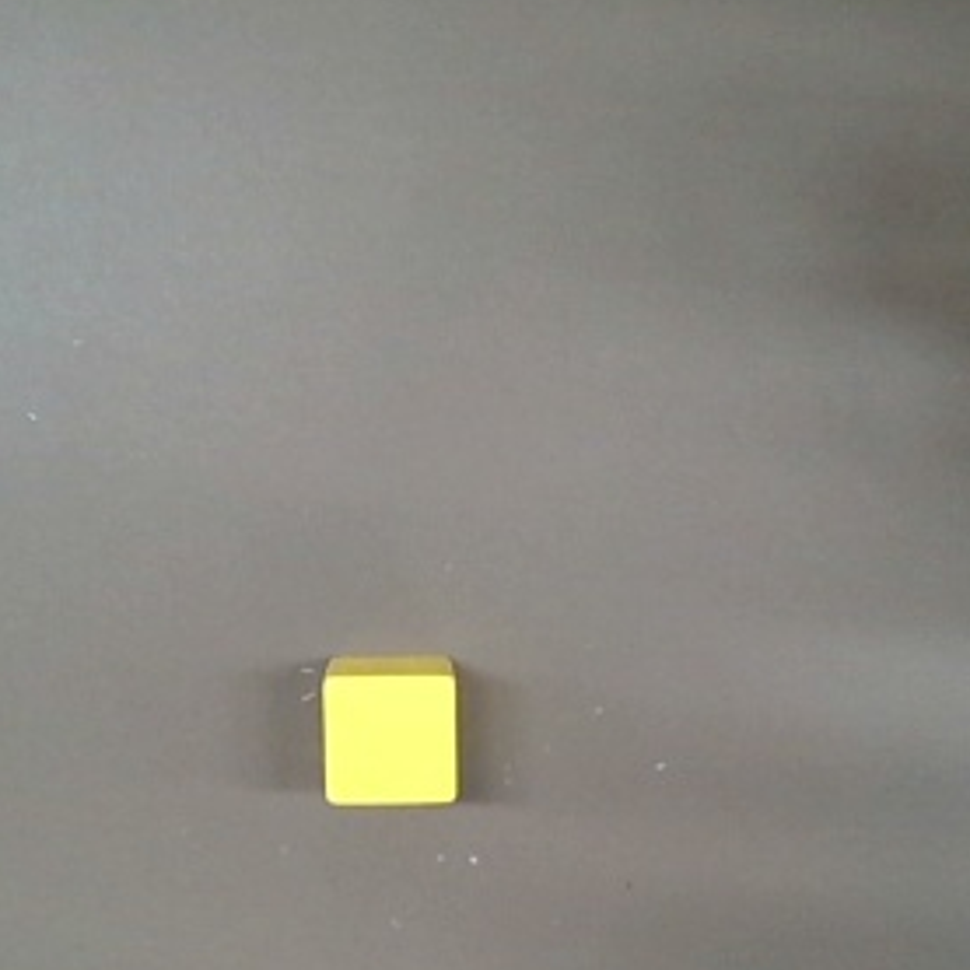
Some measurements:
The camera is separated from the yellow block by fifty-one centimetres.
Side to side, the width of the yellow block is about five centimetres.
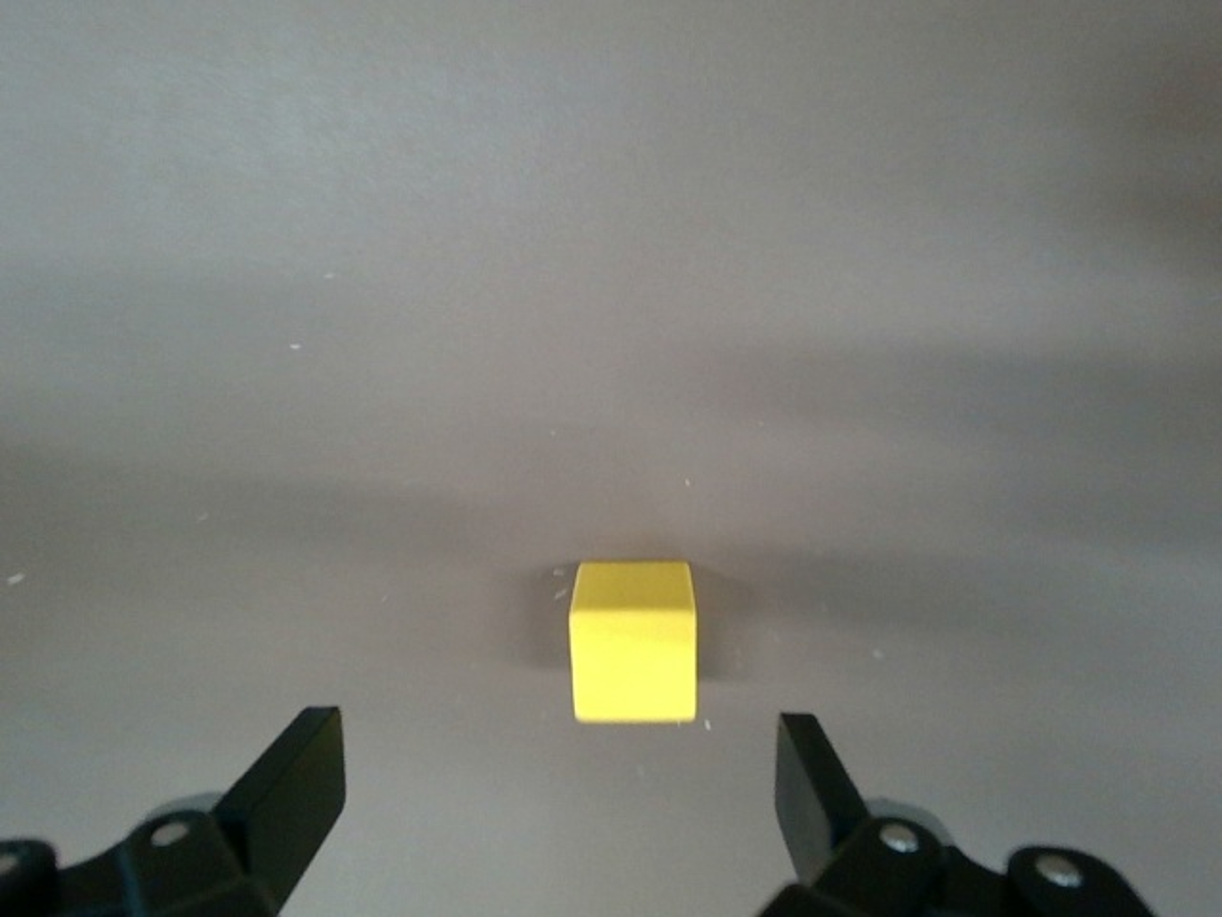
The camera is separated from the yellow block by twenty-nine centimetres.
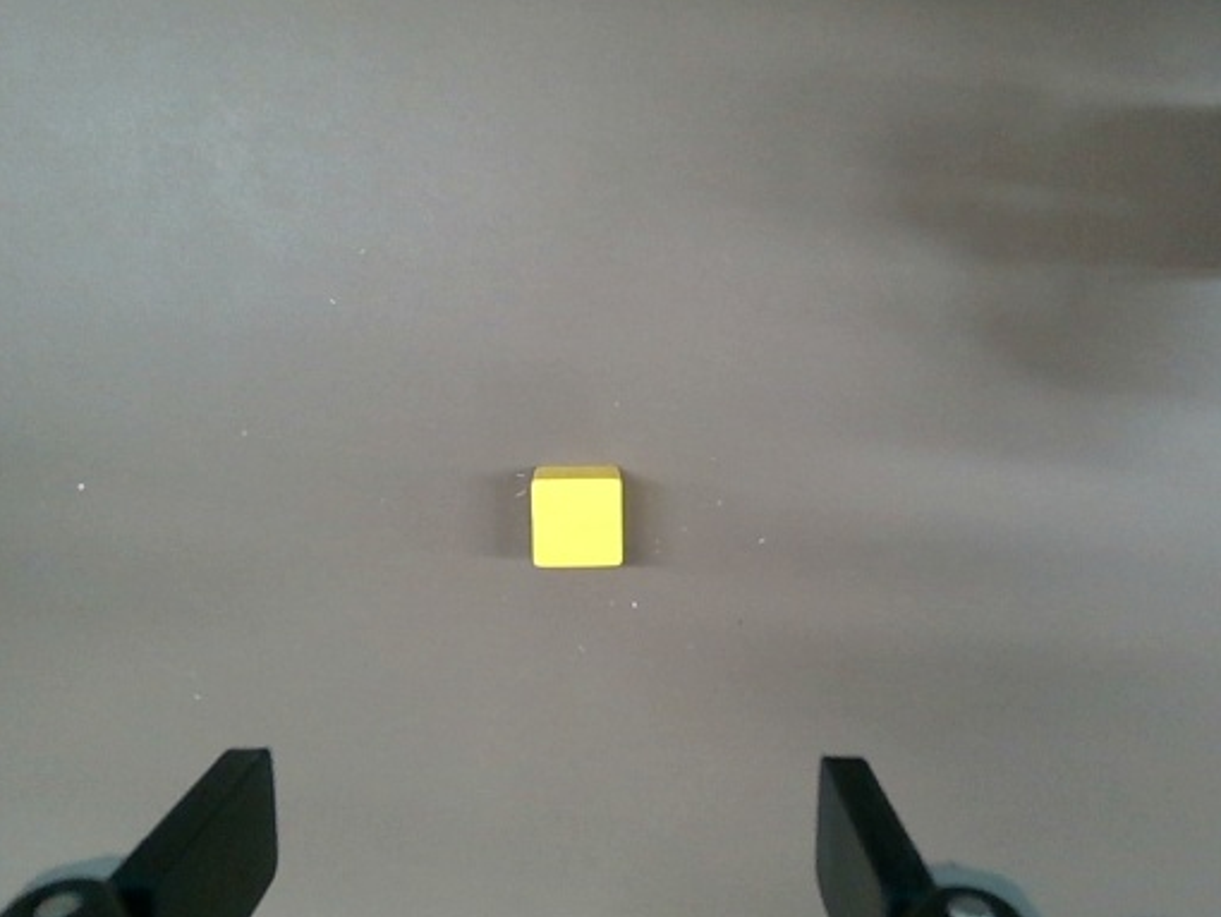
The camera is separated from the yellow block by fifty-one centimetres.
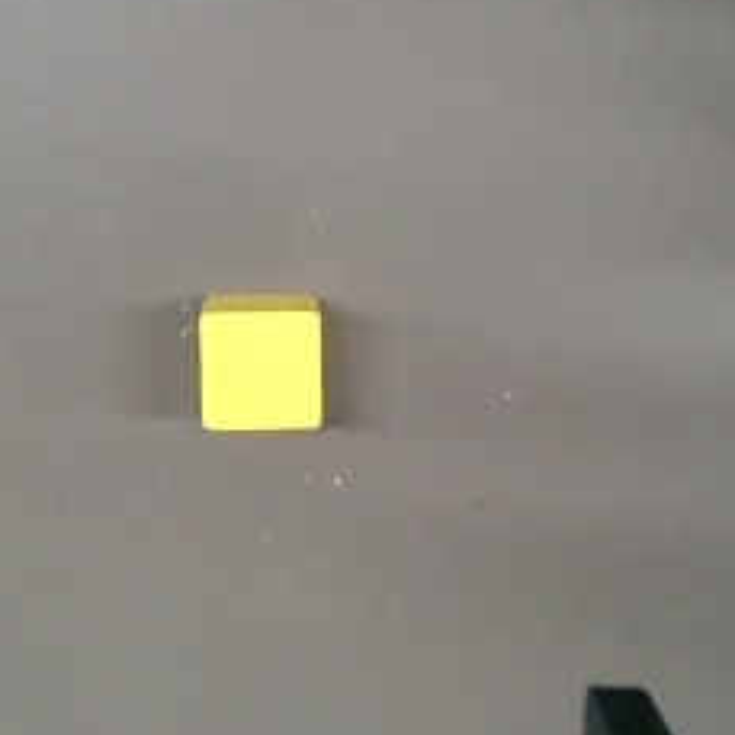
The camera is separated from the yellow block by fifty-one centimetres.
